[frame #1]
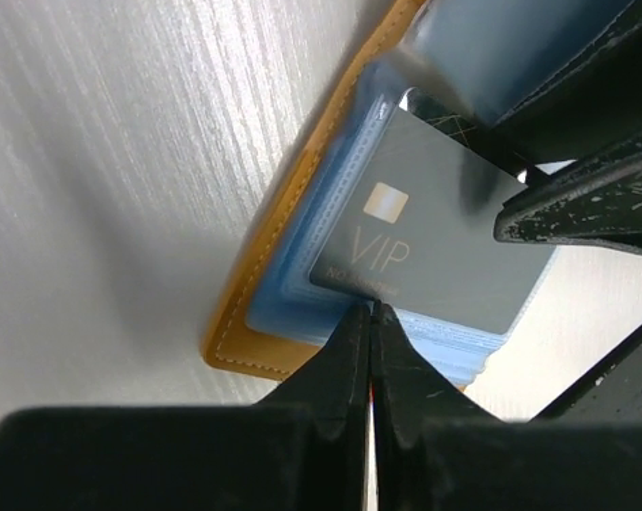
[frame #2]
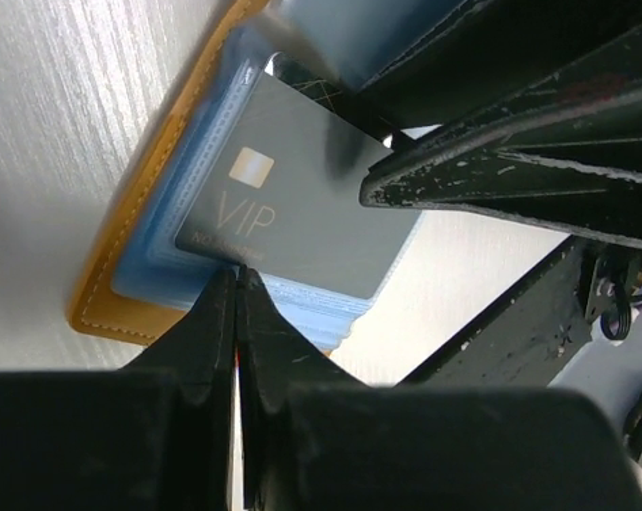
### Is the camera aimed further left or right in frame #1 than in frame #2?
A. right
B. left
B

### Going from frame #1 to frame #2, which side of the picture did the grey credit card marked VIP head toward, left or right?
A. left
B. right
A

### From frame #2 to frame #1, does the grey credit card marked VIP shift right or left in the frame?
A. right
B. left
A

